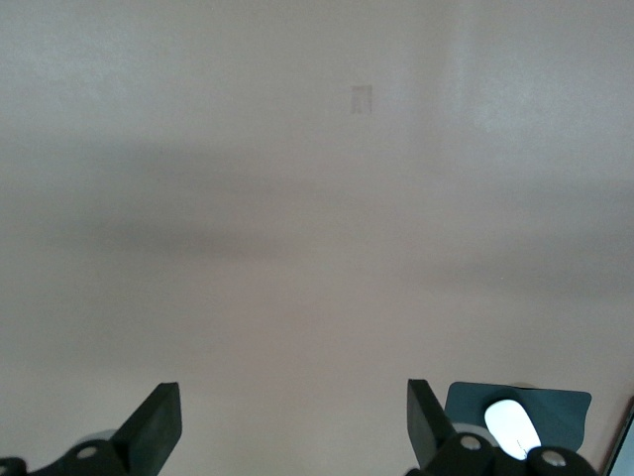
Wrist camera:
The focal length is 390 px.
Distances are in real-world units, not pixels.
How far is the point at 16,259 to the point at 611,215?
73.9 cm.

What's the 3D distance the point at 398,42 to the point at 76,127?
37.1 cm.

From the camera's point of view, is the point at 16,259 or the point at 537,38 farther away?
The point at 16,259.

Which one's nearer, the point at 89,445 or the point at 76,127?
The point at 89,445.

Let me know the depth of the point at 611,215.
46.1 cm.

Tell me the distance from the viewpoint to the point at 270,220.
46.5 cm.

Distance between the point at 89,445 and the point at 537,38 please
50.2 cm.

